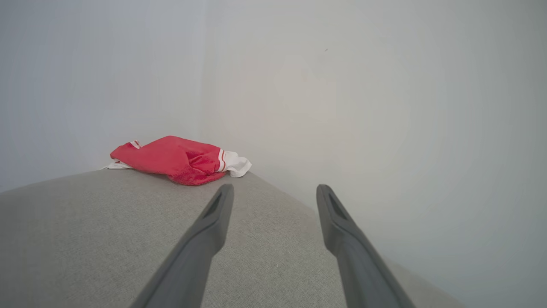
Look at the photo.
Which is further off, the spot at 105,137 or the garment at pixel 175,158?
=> spot at 105,137
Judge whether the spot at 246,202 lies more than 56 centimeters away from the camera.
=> No
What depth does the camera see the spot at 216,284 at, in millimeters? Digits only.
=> 242
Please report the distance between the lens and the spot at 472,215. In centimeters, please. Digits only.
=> 40.4
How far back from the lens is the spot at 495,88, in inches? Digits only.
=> 13.9
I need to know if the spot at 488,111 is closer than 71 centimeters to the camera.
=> Yes
